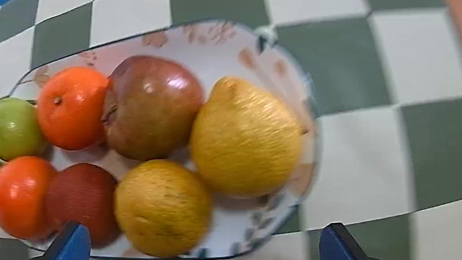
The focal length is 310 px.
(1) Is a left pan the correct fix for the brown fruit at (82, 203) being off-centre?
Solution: Yes
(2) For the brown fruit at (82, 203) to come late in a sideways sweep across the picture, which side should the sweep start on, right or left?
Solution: Right
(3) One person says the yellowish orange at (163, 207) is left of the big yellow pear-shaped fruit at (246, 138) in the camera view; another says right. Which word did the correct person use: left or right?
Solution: Left
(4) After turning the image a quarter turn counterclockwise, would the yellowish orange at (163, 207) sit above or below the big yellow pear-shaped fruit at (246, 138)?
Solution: Below
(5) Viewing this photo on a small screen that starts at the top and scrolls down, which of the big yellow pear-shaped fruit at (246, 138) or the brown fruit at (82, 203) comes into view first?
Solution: The big yellow pear-shaped fruit
